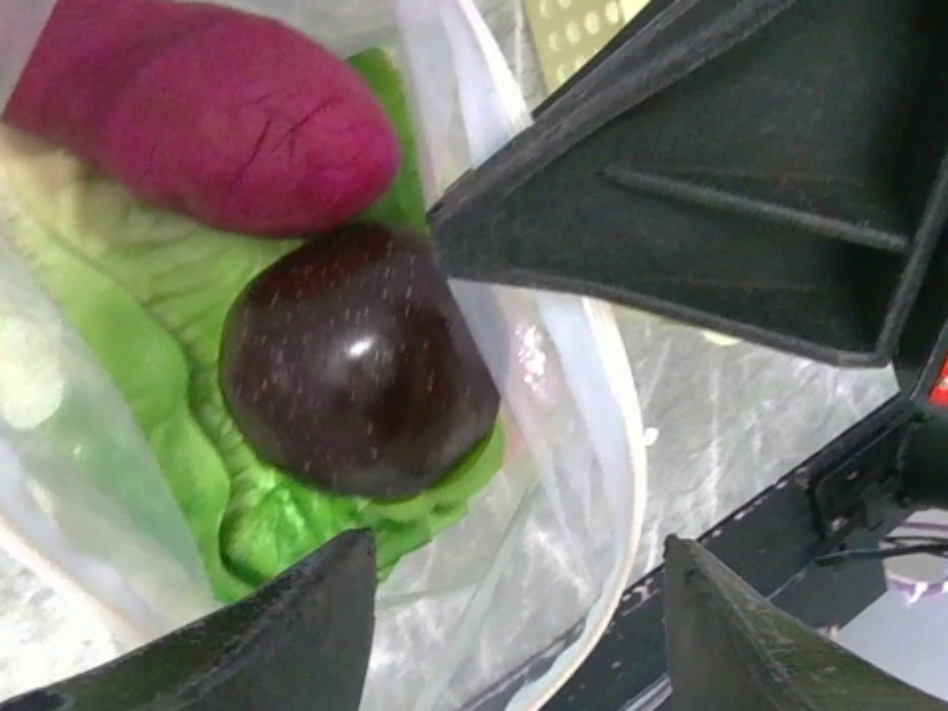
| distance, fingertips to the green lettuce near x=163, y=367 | 11 cm |
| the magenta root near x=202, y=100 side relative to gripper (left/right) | Left |
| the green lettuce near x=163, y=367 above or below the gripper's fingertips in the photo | Above |
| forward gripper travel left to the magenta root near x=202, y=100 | 8 cm |
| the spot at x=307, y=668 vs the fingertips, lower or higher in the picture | Lower |
